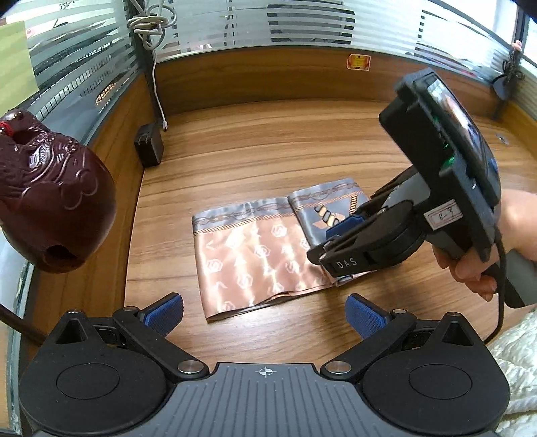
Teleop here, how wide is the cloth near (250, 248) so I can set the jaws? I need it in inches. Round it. 5
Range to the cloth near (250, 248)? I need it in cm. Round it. 26
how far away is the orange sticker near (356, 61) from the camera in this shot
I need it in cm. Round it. 47
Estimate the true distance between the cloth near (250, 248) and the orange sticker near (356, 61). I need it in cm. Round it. 52
